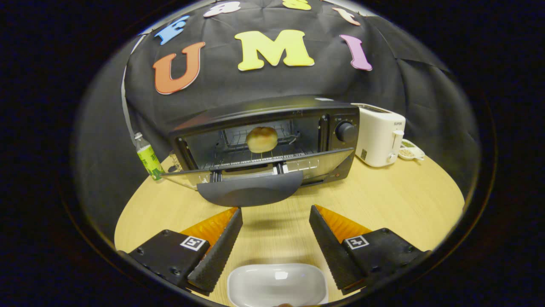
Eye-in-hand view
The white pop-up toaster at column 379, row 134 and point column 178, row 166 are 57.2 cm apart.
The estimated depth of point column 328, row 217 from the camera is 11.1 cm.
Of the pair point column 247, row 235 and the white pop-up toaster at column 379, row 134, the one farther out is the white pop-up toaster at column 379, row 134.
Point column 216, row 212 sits 25.0 cm from the camera.
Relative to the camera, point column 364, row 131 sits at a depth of 30.4 cm.
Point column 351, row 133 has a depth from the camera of 20.1 cm.
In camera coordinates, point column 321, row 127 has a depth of 21.5 cm.
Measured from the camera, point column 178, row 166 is 36.3 cm away.
